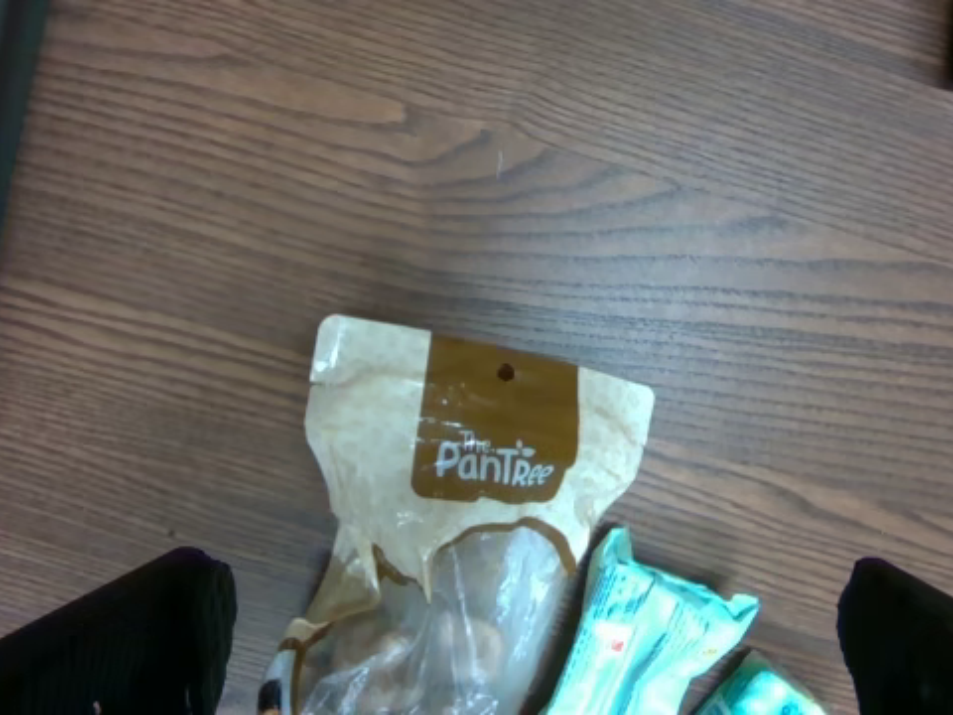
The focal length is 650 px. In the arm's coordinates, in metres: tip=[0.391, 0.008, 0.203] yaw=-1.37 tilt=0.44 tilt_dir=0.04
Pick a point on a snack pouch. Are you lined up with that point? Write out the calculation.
Snack pouch: pixel (477, 437)
Going straight down, the gripper lands at: (498, 437)
Error right in the image ≈ -0.008 m
Error up in the image ≈ 0.001 m
Image right, in the arm's axes = (cos(yaw), sin(yaw)) = (cos(-1.37), sin(-1.37)) = (0.199, -0.980)
Image up, in the arm's axes = (-sin(yaw), cos(yaw)) = (0.980, 0.199)
Move = error right × image right + error up × image up = -0.008 × (0.199, -0.980) + 0.001 × (0.980, 0.199) = (-0.001, 0.008) m
New position = tip + move = (0.391, 0.008) + (-0.001, 0.008) = (0.390, 0.016) m
Distance to move = √((-0.001)² + 0.008²) = 0.008 m
Lined up (within 0.02 m)? 0.008 < 0.02, so yes
